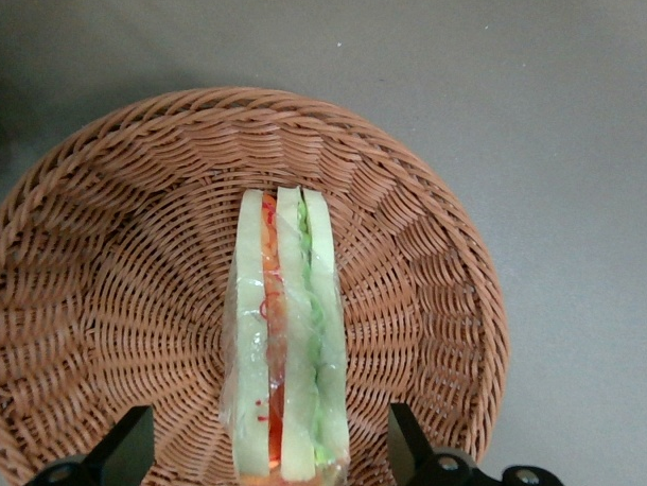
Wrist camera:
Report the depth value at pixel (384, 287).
I'd estimate 25.8 centimetres.
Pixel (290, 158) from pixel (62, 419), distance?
I'd say 20.9 centimetres.
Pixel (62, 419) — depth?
Roughly 24.9 centimetres.
